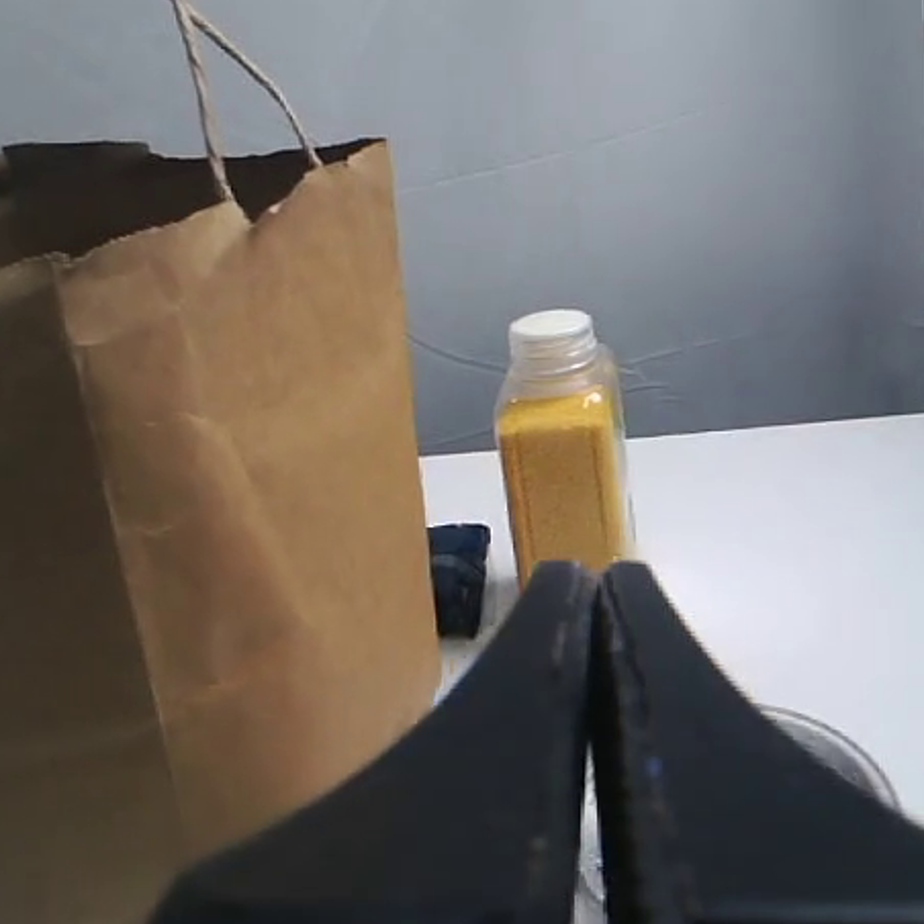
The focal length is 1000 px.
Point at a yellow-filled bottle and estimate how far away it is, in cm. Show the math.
Pixel: (561, 430)
Endpoints: (500, 450), (623, 436)
Span in pixels = √((623 − 500)² + (450 − 436)²) = 124 px
Physical span ≈ 6.0 cm
Depth = focal length × physical span ÷ span in pixels = 1000 × 6.0 ÷ 124 = 48.4 cm
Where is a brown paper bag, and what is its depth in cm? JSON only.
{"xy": [182, 620], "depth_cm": 27.6}
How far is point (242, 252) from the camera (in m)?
0.29
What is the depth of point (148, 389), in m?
0.25
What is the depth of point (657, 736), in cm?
7.7
